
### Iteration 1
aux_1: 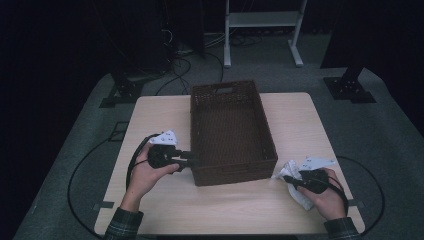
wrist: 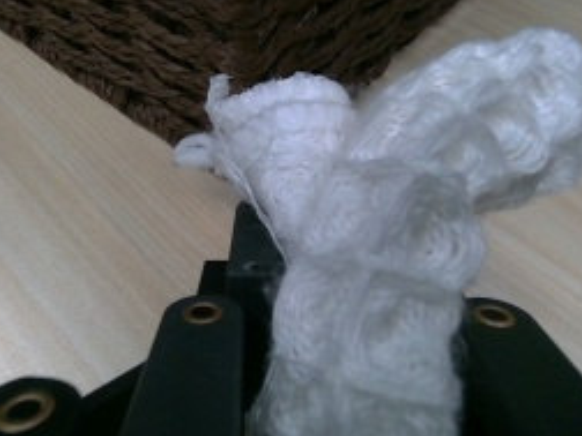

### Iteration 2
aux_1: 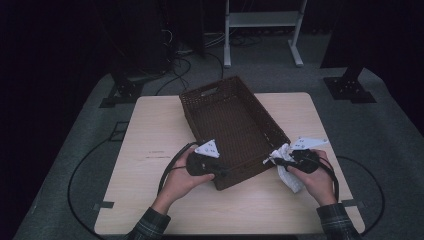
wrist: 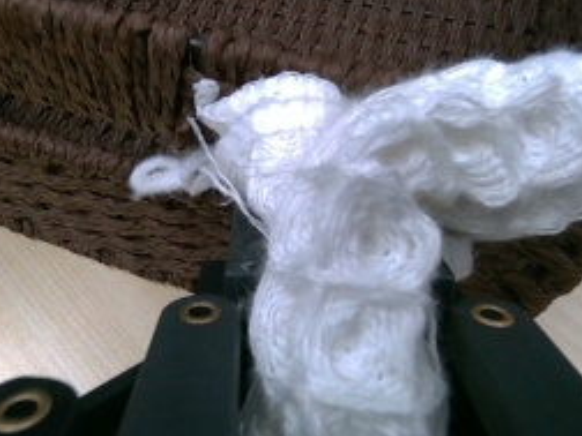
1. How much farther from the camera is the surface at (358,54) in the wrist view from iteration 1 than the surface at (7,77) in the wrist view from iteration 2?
64 mm
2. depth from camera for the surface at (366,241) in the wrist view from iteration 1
71 mm
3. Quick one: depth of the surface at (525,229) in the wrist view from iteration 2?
76 mm
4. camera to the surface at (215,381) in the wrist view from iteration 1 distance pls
61 mm
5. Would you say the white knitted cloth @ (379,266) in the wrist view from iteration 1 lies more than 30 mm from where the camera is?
yes
